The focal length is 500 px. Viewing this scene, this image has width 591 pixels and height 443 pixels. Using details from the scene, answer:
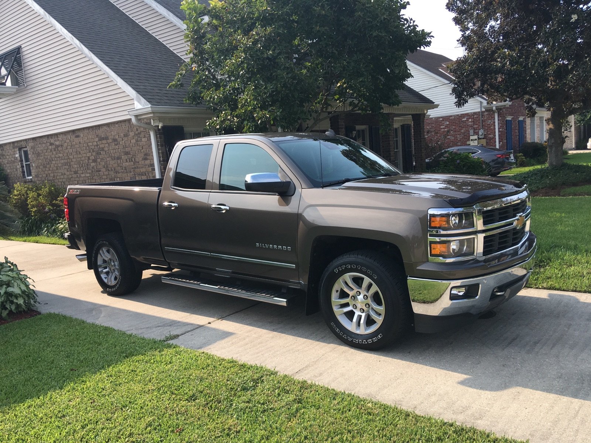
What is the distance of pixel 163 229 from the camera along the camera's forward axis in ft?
19.8

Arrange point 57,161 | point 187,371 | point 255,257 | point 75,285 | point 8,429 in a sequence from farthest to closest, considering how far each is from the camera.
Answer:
point 57,161
point 75,285
point 255,257
point 187,371
point 8,429

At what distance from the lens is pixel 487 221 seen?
4.14 meters

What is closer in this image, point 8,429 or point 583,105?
point 8,429

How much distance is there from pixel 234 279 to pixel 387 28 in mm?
6871

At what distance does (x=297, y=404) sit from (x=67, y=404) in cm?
180

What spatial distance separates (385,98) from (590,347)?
805 centimetres

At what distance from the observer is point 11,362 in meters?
4.79

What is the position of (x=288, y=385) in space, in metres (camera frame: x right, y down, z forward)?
(-0.06, 1.28, 3.87)

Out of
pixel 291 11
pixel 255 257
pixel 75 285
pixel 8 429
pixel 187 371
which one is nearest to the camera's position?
pixel 8 429

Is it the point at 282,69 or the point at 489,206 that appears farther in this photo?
the point at 282,69

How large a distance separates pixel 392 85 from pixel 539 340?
25.8 ft

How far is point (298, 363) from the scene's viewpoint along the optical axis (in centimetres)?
434

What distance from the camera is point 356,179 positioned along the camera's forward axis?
513 cm

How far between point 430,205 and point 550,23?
12.7 meters

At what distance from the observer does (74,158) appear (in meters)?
14.9

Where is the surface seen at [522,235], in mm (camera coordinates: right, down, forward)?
(2167, 136, 4738)

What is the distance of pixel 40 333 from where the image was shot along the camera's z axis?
5.57 m

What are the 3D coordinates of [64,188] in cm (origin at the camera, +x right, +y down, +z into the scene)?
(-718, -103, 1544)

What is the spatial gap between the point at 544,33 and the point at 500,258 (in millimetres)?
12206

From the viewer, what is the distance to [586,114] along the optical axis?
3866cm

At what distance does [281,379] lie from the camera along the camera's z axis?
3.98 m
